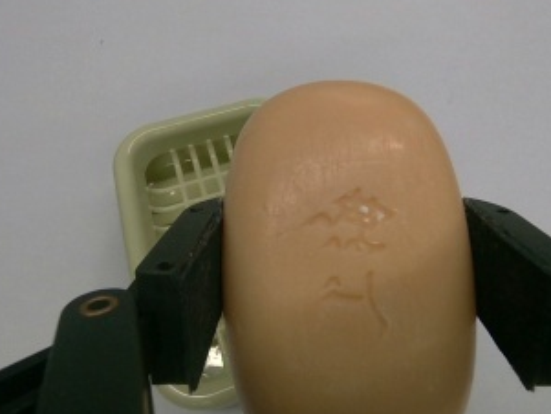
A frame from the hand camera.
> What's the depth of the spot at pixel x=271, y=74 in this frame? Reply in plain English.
The estimated depth of the spot at pixel x=271, y=74 from the camera is 234 millimeters.
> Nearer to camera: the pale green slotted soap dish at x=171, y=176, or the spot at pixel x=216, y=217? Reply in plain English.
Out of the pale green slotted soap dish at x=171, y=176 and the spot at pixel x=216, y=217, closest to the camera is the spot at pixel x=216, y=217.
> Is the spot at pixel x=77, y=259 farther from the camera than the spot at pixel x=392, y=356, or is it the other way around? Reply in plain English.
Between the spot at pixel x=77, y=259 and the spot at pixel x=392, y=356, the greater distance from the camera belongs to the spot at pixel x=77, y=259.
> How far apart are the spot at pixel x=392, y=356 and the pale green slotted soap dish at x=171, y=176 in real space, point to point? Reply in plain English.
distance from the spot at pixel x=392, y=356 to the pale green slotted soap dish at x=171, y=176 is roughly 147 millimeters
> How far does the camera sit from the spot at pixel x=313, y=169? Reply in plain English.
The range from the camera to the spot at pixel x=313, y=169 is 80 millimeters.
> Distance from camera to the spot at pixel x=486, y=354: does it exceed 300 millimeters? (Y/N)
N
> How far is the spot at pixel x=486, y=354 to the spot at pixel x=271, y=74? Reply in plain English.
Going straight from the spot at pixel x=486, y=354 to the spot at pixel x=271, y=74 covers 184 millimeters.
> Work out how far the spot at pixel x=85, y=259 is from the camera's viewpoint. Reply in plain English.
Looking through the camera, the spot at pixel x=85, y=259 is about 193 millimeters away.
